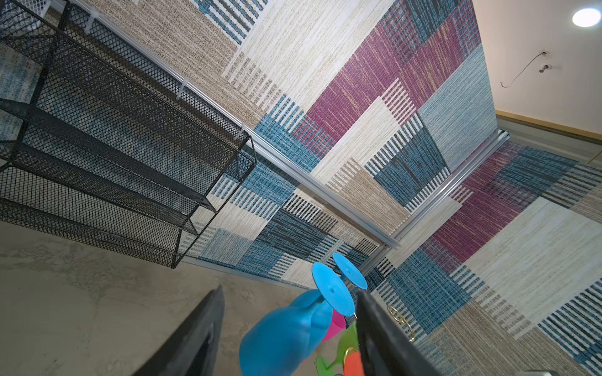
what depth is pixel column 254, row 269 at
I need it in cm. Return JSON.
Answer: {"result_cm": 76.6}
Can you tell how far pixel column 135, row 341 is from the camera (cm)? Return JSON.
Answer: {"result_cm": 38.7}
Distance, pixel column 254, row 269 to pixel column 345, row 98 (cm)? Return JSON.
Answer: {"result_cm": 61.2}
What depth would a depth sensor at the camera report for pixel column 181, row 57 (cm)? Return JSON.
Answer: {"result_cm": 40.3}
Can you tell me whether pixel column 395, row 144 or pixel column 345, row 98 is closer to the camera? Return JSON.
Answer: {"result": "pixel column 345, row 98"}
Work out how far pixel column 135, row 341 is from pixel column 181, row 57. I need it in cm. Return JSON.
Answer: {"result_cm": 50.4}
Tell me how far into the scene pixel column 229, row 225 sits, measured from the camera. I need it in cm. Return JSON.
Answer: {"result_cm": 64.1}
